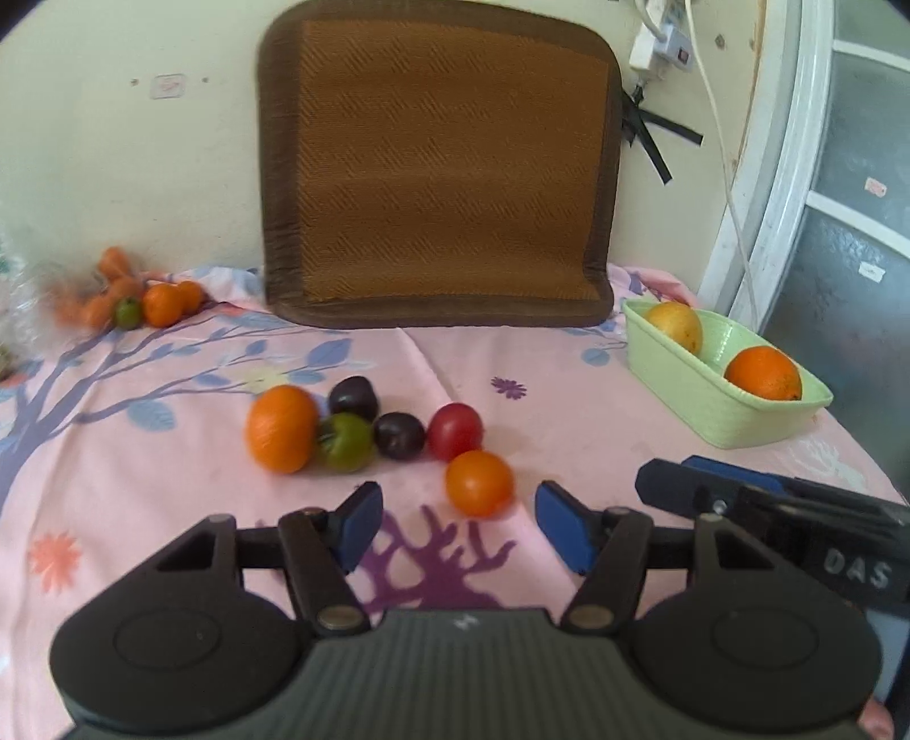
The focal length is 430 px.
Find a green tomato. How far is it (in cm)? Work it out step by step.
Position in the image: (346, 438)
Opposite edges: (343, 412), (347, 471)
Span in pixels = √((347 − 343)² + (471 − 412)²) = 59 px
True span ≈ 2.8 cm
Distance from the camera = focal length × true span ÷ span in pixels = 430 × 2.8 ÷ 59 = 20.4 cm
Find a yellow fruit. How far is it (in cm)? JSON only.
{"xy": [671, 317], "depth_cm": 31.8}
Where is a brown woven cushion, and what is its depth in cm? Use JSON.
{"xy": [441, 145], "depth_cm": 36.2}
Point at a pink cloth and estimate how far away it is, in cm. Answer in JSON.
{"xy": [121, 445], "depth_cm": 17.2}
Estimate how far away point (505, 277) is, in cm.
44.9
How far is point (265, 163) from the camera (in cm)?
32.1
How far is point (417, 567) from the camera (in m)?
0.161
